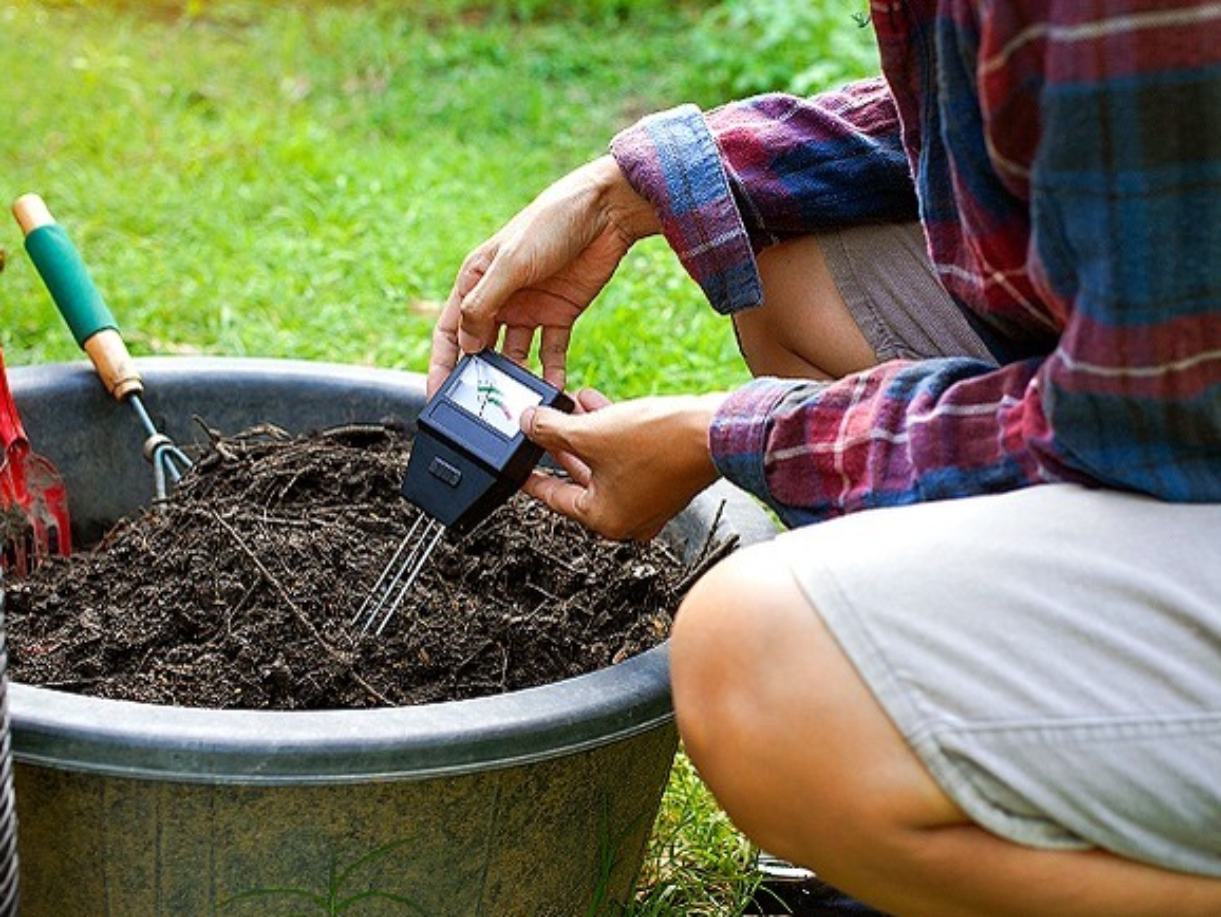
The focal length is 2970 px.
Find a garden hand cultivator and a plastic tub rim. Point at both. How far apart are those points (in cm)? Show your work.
Garden hand cultivator: pixel (94, 330), depth ≈ 226.9 cm
Plastic tub rim: pixel (345, 732), depth ≈ 179.7 cm
Gap across the image ≈ 35.8 cm
Depth gap = 226.9 - 179.7 = 47.2 cm
Distance = √(gap across the image² + depth gap²) = √(35.8² + 47.2²) = 59.2 cm
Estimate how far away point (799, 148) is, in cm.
214.4
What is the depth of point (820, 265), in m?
2.177
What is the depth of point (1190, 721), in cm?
169.1
